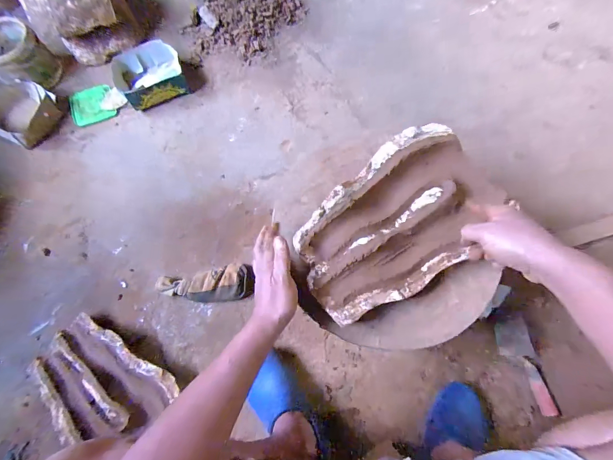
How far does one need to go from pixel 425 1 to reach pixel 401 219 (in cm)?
120.0

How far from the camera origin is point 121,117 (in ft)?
3.13

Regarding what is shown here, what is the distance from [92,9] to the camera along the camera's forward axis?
90.4cm

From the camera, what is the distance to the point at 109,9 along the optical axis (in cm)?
93.1

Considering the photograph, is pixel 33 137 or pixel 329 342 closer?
pixel 329 342

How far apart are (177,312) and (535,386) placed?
0.87 metres

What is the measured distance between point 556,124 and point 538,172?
16.8 cm

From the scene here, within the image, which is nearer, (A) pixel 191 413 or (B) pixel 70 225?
(A) pixel 191 413

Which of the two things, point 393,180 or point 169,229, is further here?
point 169,229

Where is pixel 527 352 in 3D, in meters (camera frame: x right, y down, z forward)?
(0.521, 0.290, 0.706)

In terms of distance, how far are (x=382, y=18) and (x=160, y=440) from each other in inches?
61.55

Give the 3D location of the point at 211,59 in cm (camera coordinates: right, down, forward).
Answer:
(-32.4, -57.8, 102.1)

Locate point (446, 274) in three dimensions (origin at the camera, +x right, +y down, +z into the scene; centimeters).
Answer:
(23.4, 7.5, 50.3)

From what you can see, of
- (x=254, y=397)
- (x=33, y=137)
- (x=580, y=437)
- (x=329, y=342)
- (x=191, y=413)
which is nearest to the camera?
(x=191, y=413)

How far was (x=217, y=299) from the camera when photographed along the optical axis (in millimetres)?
760

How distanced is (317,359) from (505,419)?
1.470 ft

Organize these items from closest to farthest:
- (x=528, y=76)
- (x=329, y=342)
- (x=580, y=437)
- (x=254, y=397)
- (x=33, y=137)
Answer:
(x=580, y=437), (x=254, y=397), (x=329, y=342), (x=33, y=137), (x=528, y=76)

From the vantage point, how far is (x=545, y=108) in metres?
1.06

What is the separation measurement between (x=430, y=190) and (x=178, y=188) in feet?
2.44

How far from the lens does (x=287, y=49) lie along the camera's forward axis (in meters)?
1.06

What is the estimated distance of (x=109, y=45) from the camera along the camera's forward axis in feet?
3.23

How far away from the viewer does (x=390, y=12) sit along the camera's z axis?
127.0 cm

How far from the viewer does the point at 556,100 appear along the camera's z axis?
1.05 metres
